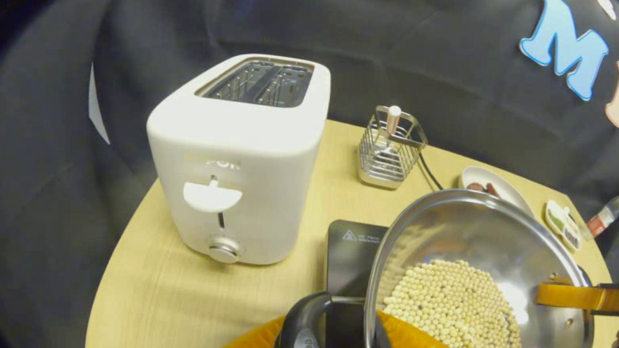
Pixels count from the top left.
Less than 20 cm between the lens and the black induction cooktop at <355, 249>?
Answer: no
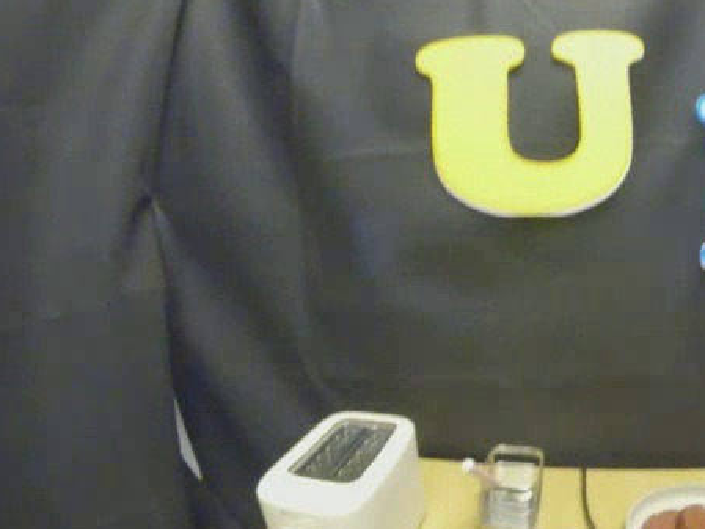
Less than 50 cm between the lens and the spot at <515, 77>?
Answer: no
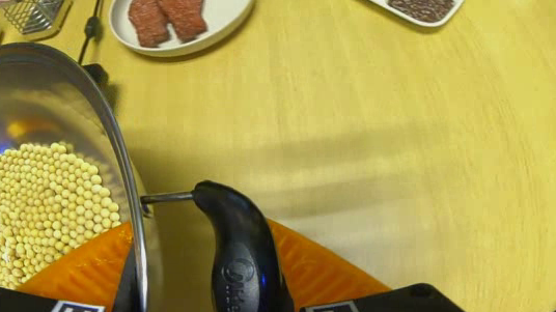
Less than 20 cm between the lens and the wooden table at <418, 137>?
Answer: no
